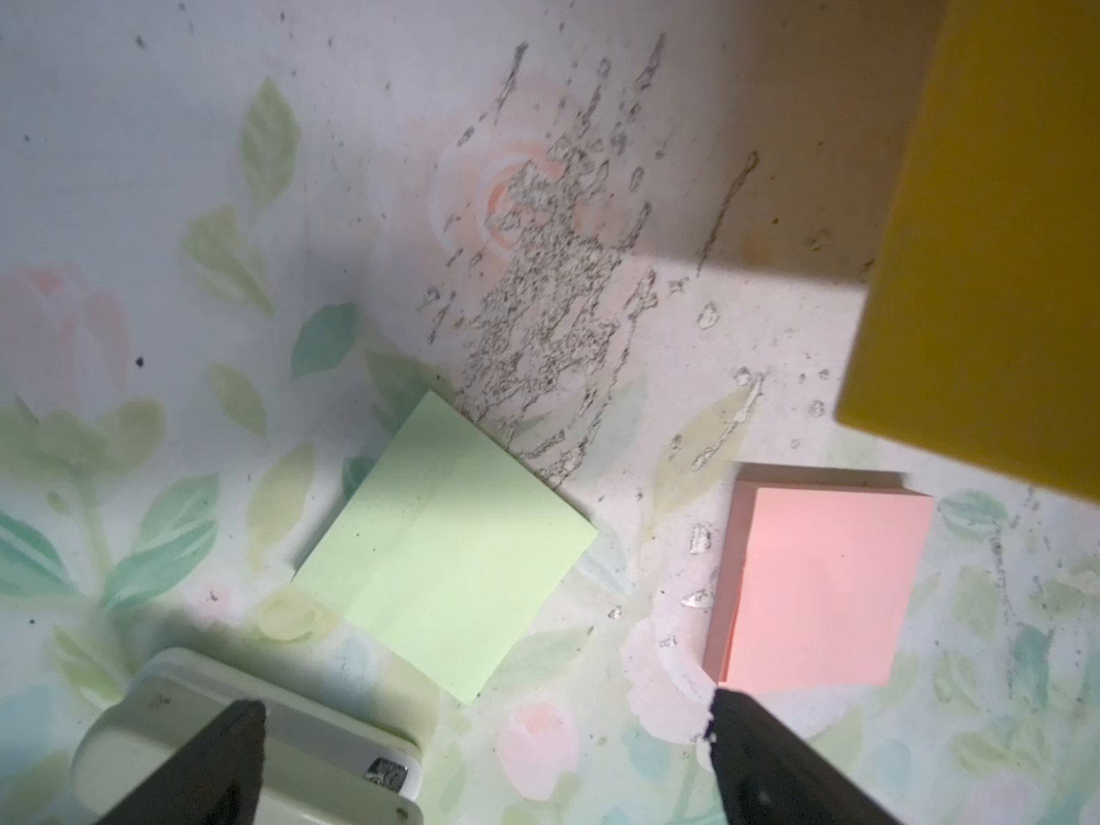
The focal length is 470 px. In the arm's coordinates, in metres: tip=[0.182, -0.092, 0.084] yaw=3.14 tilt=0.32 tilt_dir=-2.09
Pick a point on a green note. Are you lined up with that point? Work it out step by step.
Green note: pixel (453, 542)
Going straight down, the gripper lands at: (455, 553)
Offset right in the picture ~ -0.001 m
Offset up in the picture ~ 0.003 m
Picture right, in the arm's axes = (cos(yaw), sin(yaw)) = (cos(3.14), sin(3.14)) = (-1.000, 0.002)
Picture up, in the arm's axes = (-sin(yaw), cos(yaw)) = (-0.002, -1.000)
Move = offset right * picture right + offset up * picture up = -0.001 * (-1.000, 0.002) + 0.003 * (-0.002, -1.000) = (0.001, -0.003) m
Target = tip + move = (0.182, -0.092) + (0.001, -0.003) = (0.183, -0.095) m
Distance to move = sqrt(0.001**2 + (-0.003)**2) = 0.003 m
Lined up (within 0.02 m)? 0.003 < 0.02, so yes
